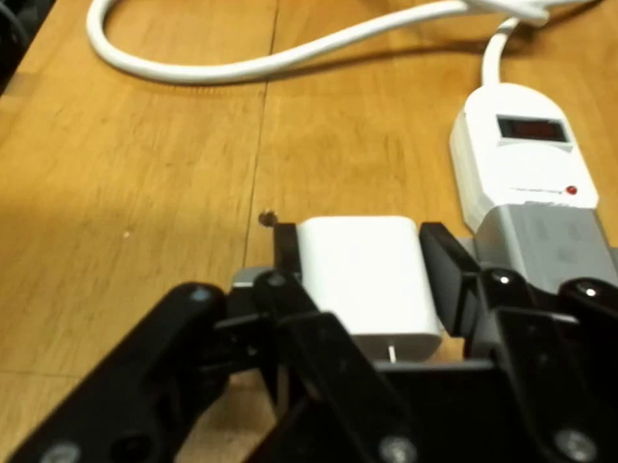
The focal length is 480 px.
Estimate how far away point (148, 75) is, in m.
0.268
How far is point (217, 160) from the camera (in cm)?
24.0
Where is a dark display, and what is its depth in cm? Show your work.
Pixel: (522, 129)
Edge pixels: (499, 126), (564, 131)
Apparent size = sqrt((564 - 499)^2 + (131 - 126)^2) = 65 px
Physical size ≈ 3.0 cm
Depth = focal length * physical size / apparent size = 480 * 3.0 / 65 = 22.2 cm
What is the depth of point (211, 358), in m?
0.116
